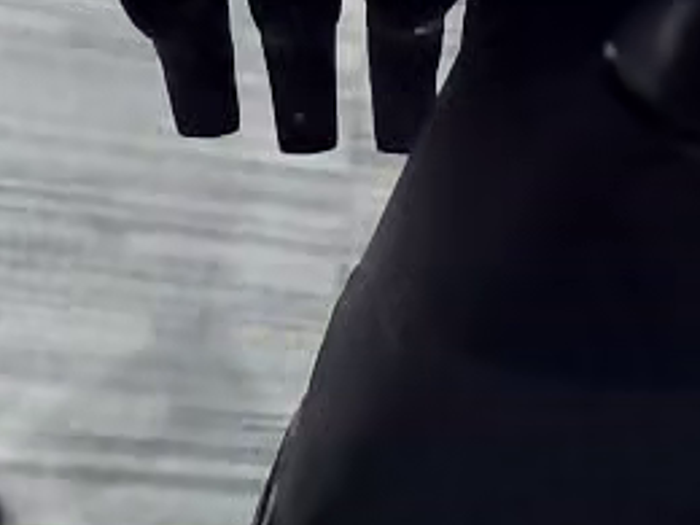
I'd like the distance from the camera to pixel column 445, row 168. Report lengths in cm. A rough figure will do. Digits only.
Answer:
6
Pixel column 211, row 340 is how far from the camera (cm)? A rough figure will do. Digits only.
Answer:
63
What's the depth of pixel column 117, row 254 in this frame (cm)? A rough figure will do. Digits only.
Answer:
63
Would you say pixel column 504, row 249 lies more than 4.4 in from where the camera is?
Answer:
No.
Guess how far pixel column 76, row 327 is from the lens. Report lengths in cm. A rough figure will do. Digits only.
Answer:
61
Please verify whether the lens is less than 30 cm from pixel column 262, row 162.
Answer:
No.
